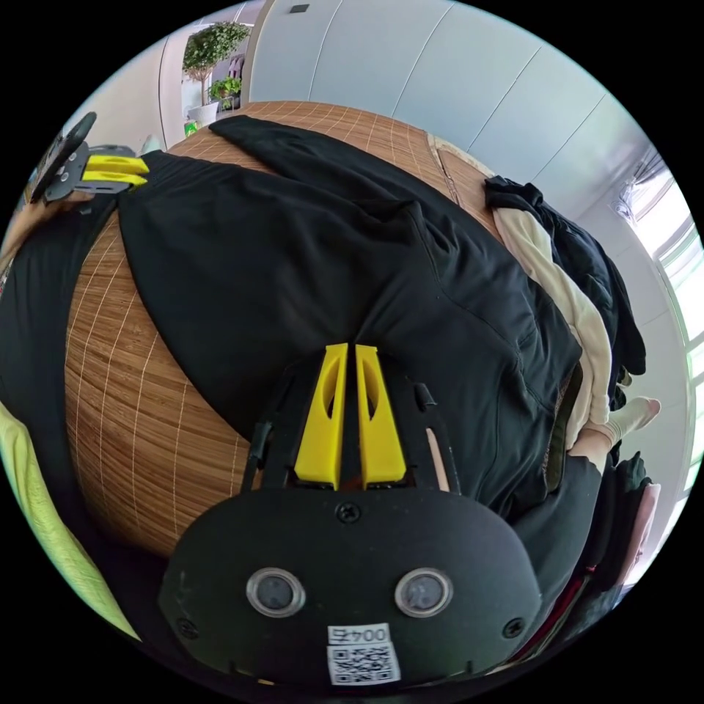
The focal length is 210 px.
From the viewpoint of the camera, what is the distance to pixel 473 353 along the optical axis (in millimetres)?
190

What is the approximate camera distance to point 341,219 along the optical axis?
19.5 centimetres

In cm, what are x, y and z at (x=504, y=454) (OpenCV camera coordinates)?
(16.3, 10.3, 17.6)

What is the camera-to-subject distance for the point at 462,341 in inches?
7.51

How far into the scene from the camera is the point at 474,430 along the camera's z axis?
6.82 inches

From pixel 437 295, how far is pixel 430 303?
16 millimetres

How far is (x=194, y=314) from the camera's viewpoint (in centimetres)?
14.2

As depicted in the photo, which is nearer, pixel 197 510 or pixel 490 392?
pixel 197 510

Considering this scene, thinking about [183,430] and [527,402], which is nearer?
[183,430]

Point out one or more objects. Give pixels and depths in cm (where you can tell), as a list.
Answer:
- pants (352, 249): 18.7 cm
- mat (132, 381)

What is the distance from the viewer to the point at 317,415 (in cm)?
7.9

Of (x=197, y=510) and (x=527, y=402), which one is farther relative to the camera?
(x=527, y=402)

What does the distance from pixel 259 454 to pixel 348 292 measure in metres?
0.150

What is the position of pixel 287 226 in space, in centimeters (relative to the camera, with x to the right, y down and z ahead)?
(-7.1, -13.8, 17.9)

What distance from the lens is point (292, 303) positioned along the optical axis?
6.47 inches

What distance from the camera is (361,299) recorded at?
0.586ft

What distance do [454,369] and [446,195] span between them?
38.6 centimetres

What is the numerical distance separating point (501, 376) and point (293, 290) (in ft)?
0.749
